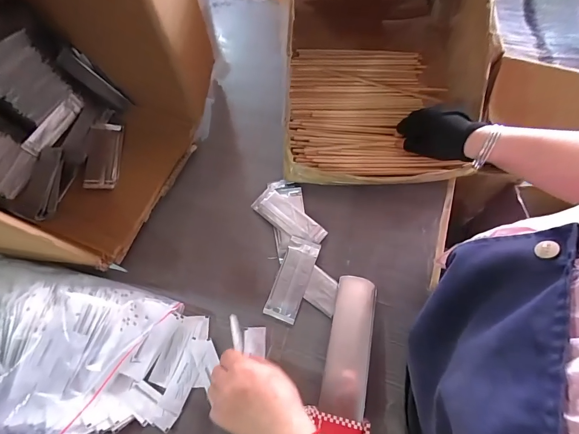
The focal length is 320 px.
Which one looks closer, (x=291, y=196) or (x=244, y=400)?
(x=244, y=400)

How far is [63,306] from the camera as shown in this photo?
384 millimetres

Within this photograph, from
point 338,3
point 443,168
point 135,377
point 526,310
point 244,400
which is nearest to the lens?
point 526,310

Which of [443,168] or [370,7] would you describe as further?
[370,7]

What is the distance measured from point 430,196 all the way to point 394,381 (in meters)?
0.283

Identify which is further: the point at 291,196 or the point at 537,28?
the point at 537,28

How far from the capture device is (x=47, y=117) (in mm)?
560

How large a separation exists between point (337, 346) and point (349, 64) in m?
0.659

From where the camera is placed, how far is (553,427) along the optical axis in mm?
182

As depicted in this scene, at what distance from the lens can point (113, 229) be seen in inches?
20.18

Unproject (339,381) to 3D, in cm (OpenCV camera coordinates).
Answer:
(12.3, 40.1, 78.3)

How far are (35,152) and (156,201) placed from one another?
241 mm

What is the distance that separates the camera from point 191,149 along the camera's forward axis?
563mm

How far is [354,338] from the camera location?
0.827 meters

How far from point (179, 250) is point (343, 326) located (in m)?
0.509

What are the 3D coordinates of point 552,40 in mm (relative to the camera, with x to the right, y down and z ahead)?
(572, -384, 698)

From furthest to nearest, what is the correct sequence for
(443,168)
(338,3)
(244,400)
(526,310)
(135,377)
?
(338,3) → (443,168) → (135,377) → (244,400) → (526,310)

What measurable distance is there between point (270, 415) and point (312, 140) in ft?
1.319

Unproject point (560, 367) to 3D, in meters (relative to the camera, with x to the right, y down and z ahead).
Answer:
(0.165, 0.092, 0.195)

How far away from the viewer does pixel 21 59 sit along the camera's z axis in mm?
492

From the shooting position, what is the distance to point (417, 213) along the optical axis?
514 millimetres

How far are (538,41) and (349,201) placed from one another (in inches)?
23.12

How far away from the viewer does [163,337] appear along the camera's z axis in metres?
0.433
